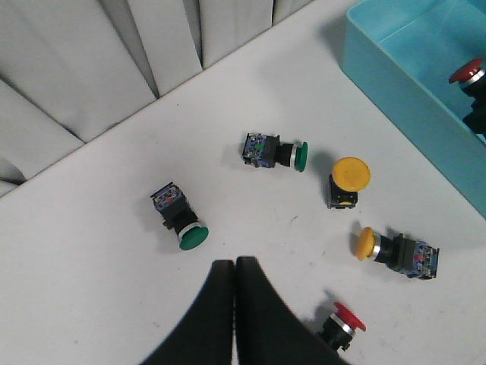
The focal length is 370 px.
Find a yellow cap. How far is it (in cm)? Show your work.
Location: (351, 175)
Opposite edges: (332, 174), (370, 174)
Size in pixels = 370 - 332 = 38 px
True size: about 3.8 cm
Distance = focal length * true size / size in pixels = 370 * 3.8 / 38 = 37.0 cm
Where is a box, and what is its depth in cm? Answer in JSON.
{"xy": [405, 46], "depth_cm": 51.5}
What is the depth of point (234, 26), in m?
0.490
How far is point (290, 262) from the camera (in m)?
0.434
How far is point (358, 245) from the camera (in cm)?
42.1
